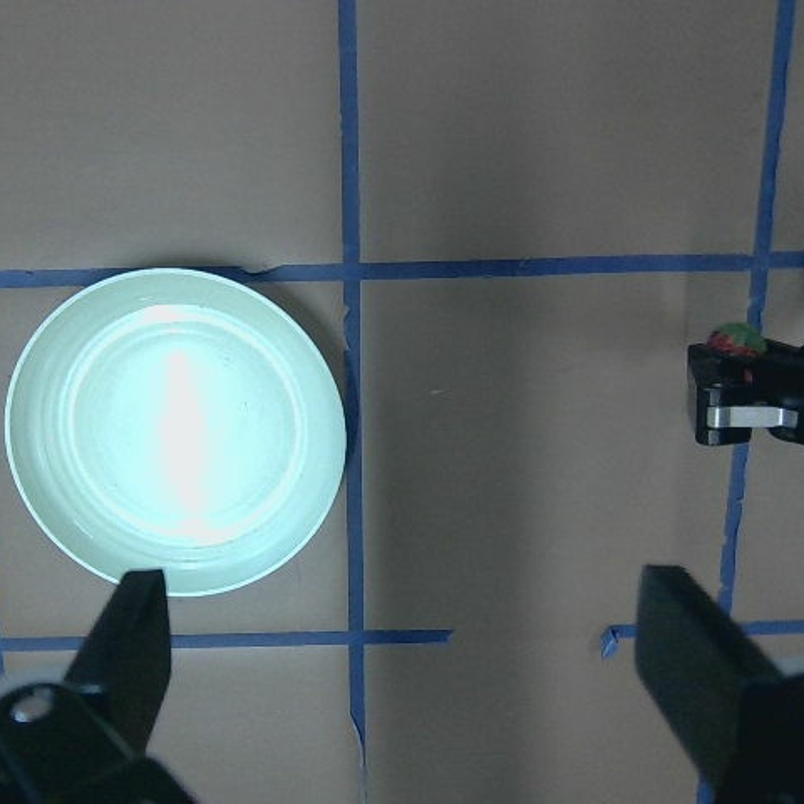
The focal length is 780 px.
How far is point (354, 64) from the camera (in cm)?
43.1
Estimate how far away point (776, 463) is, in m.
0.483
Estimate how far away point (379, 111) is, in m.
0.437
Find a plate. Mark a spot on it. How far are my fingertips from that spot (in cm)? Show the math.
Where the fingertips would meet: at (401, 589), depth ≈ 15.9 cm
Plate: at (176, 434), depth ≈ 47.1 cm
Forward = object depth − fingertip depth = 47.1 − 15.9 = 31.2 cm
Right of the fingertips ≈ -11.3 cm
Down from the fingertips ≈ -1.8 cm
Distance = √(forward² + right² + down²) = √(31.2² + (-11.3)² + (-1.8)²) = 33.2 cm
